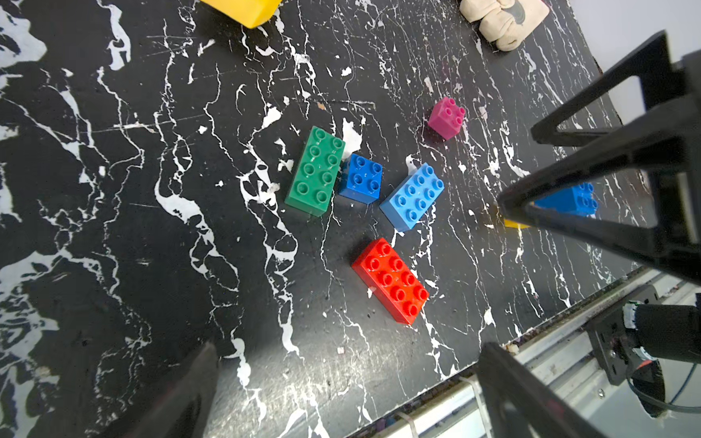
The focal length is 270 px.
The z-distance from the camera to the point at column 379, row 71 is 29.2 centimetres.
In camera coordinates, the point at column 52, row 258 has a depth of 15.4 centimetres.
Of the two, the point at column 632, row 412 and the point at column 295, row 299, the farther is the point at column 632, row 412.
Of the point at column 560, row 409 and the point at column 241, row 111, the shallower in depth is the point at column 560, row 409.
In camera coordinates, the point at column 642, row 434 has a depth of 34.4 centimetres.
